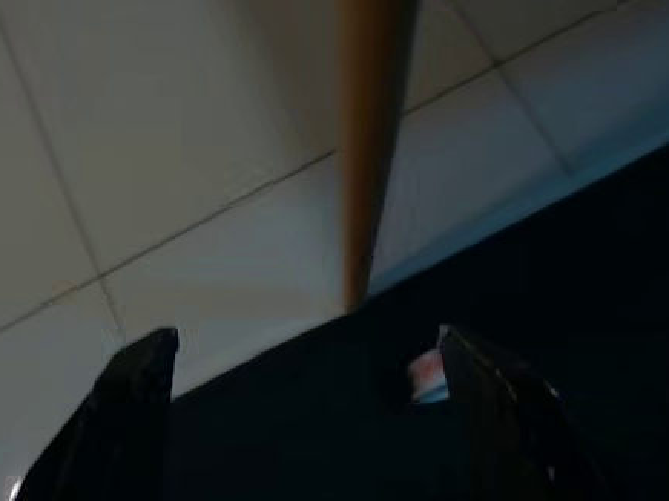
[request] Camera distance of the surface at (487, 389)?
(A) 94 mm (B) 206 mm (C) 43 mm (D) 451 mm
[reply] (A)
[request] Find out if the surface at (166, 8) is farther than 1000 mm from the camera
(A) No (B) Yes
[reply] (A)
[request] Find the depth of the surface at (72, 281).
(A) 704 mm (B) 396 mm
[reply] (A)
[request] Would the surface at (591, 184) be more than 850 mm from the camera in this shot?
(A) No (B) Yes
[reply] (A)
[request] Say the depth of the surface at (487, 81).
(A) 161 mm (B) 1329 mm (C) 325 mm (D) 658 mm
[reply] (D)
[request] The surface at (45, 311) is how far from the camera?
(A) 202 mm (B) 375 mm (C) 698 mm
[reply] (C)
